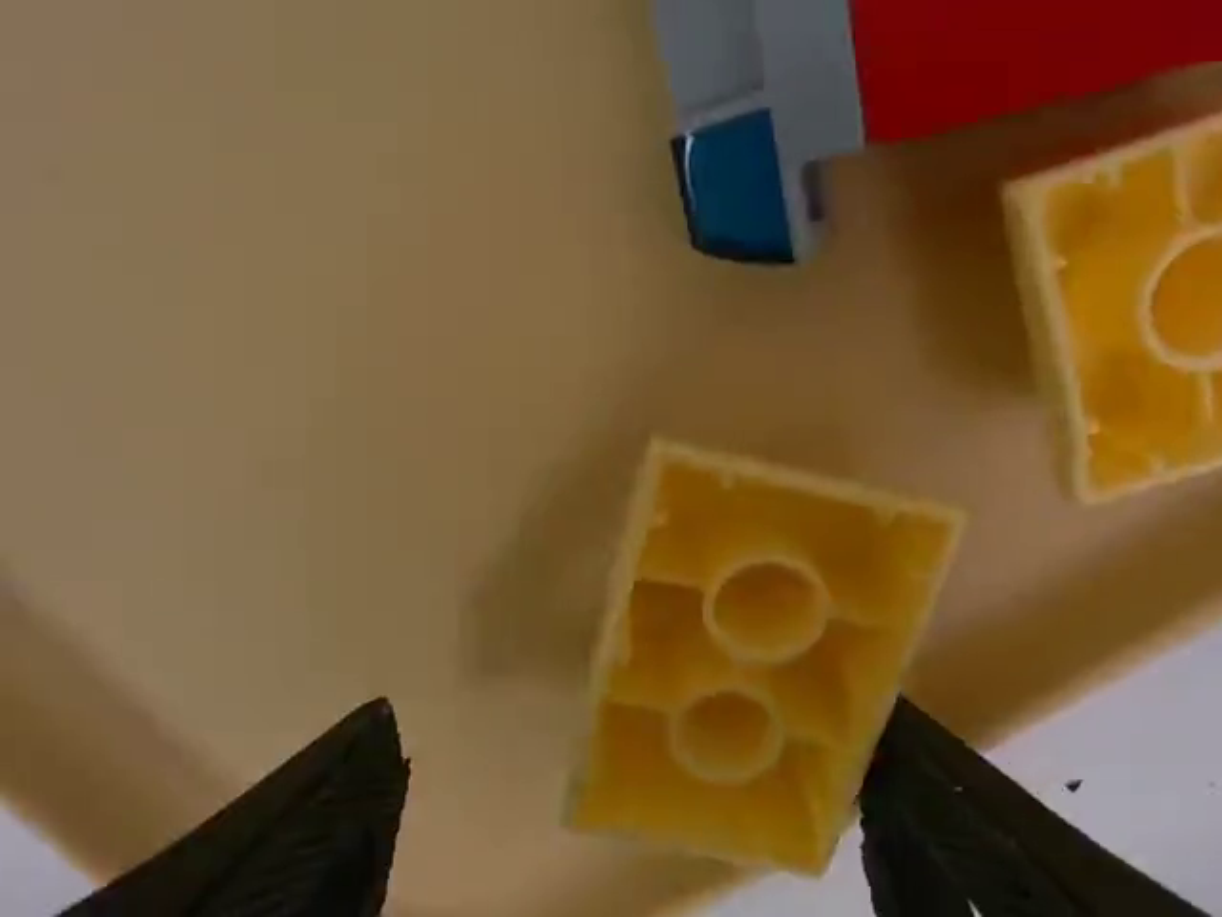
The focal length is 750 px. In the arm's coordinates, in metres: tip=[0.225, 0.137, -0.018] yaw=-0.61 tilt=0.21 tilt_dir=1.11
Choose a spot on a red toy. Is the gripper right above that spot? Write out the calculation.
Red toy: at (1041, 54)
Going straight down, the gripper lands at: (631, 736)
Offset right in the picture ≈ 0.036 m
Offset up in the picture ≈ 0.075 m
Picture right, in the arm's axes = (cos(yaw), sin(yaw)) = (cos(-0.61), sin(-0.61)) = (0.820, -0.573)
Picture up, in the arm's axes = (-sin(yaw), cos(yaw)) = (0.573, 0.820)
Move = offset right × picture right + offset up × picture up = 0.036 × (0.820, -0.573) + 0.075 × (0.573, 0.820) = (0.072, 0.041) m
Target = tip + move = (0.225, 0.137) + (0.072, 0.041) = (0.297, 0.178) m
Length of the move = √(0.072² + 0.041²) = 0.083 m
Lined up (within 0.02 m)? 0.083 ≥ 0.02, so no
